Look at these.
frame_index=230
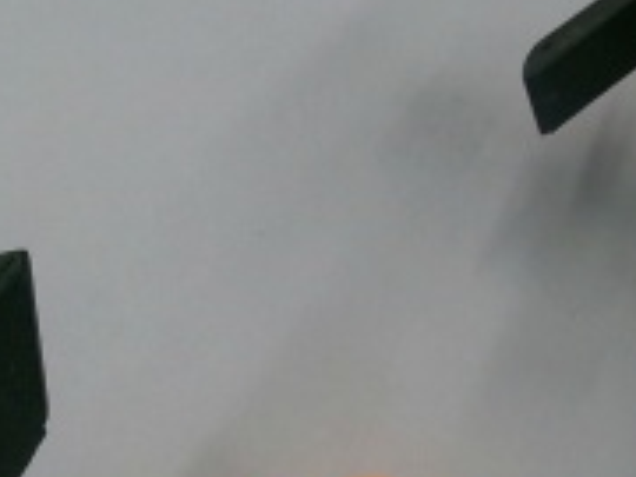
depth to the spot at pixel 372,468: 0.163m
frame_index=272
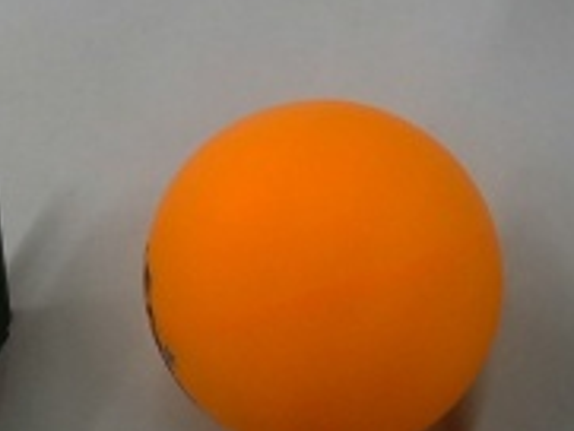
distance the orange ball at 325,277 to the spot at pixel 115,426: 0.044m
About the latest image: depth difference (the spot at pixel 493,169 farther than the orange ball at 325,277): 0.047m
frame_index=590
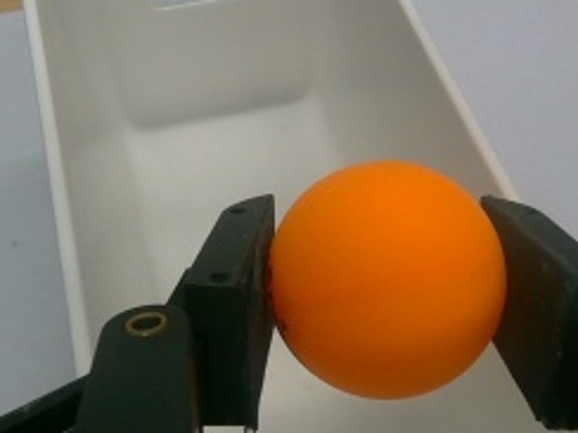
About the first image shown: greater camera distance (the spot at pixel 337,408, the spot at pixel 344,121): The spot at pixel 344,121
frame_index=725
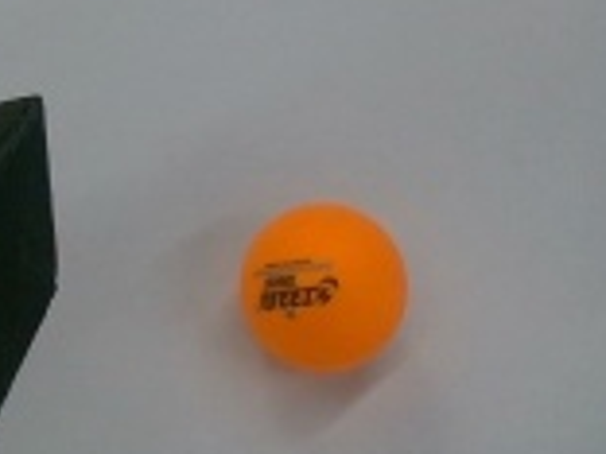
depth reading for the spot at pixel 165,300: 0.221m
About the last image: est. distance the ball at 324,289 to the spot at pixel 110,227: 0.070m
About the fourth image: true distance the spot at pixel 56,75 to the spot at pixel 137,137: 0.033m
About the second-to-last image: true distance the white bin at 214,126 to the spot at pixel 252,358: 0.172m
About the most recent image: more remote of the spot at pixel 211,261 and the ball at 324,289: The spot at pixel 211,261
